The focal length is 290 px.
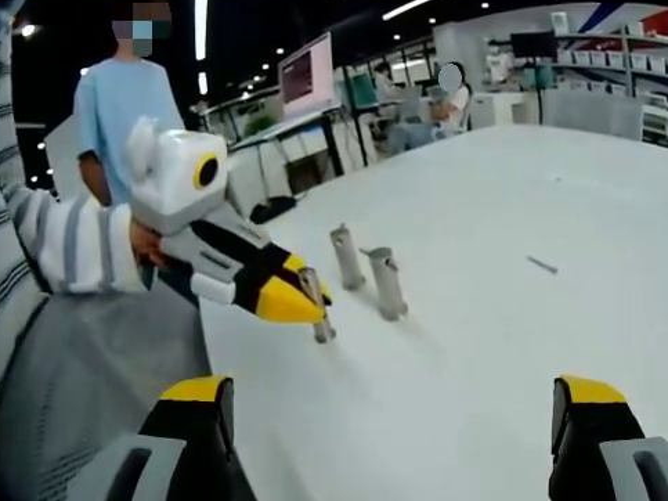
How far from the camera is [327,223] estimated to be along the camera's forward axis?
19.30 inches

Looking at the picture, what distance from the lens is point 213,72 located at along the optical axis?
14.350ft

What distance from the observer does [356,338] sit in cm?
24.7

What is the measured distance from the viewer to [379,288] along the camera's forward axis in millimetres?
242

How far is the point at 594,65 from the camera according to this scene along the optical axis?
2.598 m

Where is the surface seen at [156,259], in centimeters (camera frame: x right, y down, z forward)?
(-15.2, 0.7, 21.7)

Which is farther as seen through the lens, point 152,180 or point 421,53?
point 421,53

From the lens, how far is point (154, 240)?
7.98 inches

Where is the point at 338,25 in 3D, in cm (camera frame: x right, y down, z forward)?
(-4.9, -161.6, 166.5)

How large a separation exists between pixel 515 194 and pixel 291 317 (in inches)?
15.45

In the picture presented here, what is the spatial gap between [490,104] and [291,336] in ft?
11.894

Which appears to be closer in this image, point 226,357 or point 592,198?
point 226,357

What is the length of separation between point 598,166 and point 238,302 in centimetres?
67.3

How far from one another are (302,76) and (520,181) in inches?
30.34

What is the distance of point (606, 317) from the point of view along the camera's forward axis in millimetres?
157

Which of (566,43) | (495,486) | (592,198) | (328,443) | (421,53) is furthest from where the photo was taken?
(421,53)

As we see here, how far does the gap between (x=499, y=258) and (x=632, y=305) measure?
15.4 centimetres

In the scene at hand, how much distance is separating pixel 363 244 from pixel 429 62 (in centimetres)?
565.6

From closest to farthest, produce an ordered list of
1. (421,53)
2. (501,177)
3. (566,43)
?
1. (501,177)
2. (566,43)
3. (421,53)

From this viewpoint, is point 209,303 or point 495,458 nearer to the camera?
point 495,458

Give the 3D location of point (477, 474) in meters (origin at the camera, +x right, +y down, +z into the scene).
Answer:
(0.074, 0.128, 0.114)

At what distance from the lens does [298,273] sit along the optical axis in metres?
0.207

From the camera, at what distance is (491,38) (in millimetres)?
3902
